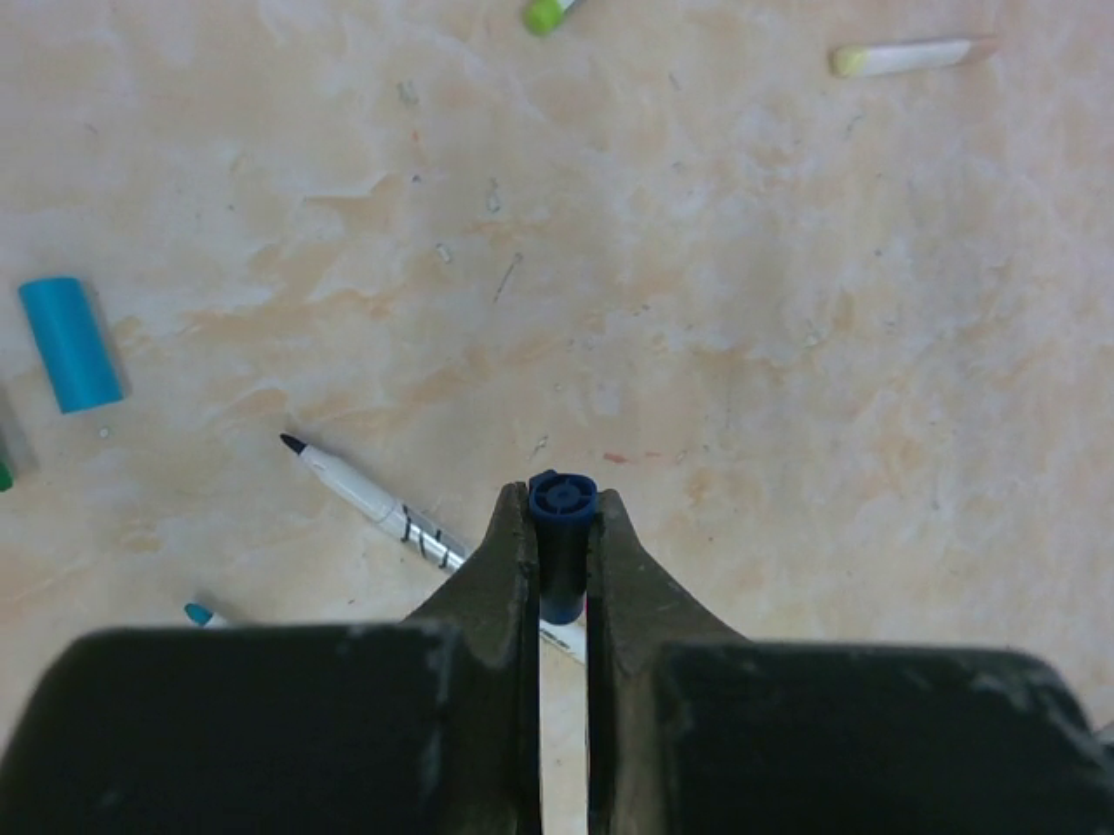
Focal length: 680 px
1. Check the length of the light blue cap at pixel (60, 313). Answer in cm. No need to be exact.
3
2. Please compute the straight-line distance between the light blue cap at pixel (60, 313) and the pen at pixel (389, 512). Answer in cm. No need to be exact.
9
3. quick check: the light blue cap at pixel (60, 313) or the pen at pixel (389, 512) closer to cam?
light blue cap
